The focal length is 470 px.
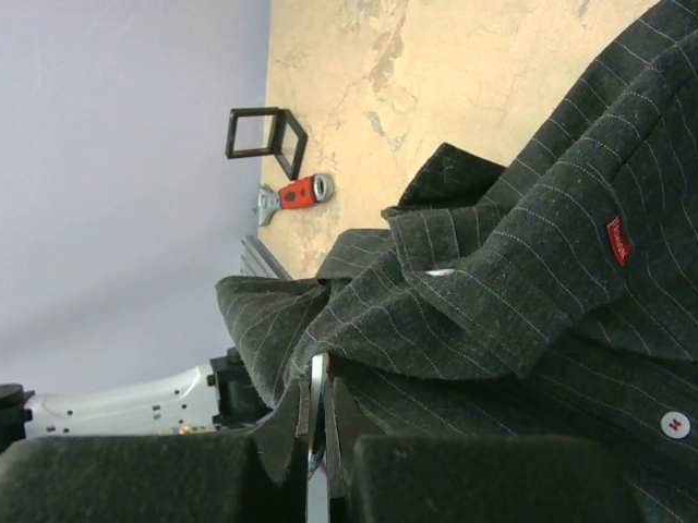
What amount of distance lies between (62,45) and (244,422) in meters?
0.51

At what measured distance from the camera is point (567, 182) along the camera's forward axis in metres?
0.18

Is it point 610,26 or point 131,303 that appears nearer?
point 610,26

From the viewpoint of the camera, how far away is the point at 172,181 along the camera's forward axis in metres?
0.71

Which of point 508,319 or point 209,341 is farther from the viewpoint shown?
point 209,341

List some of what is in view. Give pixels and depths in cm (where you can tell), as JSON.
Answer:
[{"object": "brooch", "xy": [317, 371]}, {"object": "red tag", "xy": [618, 240], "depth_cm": 18.7}, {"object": "garment", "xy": [564, 218], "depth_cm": 17.5}]

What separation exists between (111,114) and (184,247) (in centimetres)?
23.5

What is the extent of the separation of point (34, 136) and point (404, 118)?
489 mm

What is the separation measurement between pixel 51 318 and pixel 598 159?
78.7 cm

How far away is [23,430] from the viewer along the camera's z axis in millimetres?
461

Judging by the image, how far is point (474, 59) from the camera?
35.4 centimetres

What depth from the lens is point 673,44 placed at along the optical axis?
0.19 m

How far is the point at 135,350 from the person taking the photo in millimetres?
819

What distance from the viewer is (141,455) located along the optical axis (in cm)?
3.2

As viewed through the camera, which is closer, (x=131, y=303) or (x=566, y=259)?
(x=566, y=259)

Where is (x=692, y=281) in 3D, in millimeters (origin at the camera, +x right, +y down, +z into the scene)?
(148, 9, 210)

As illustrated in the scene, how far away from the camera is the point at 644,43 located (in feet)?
0.65

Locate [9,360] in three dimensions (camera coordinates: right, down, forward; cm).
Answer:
(-53.7, 15.6, 71.3)
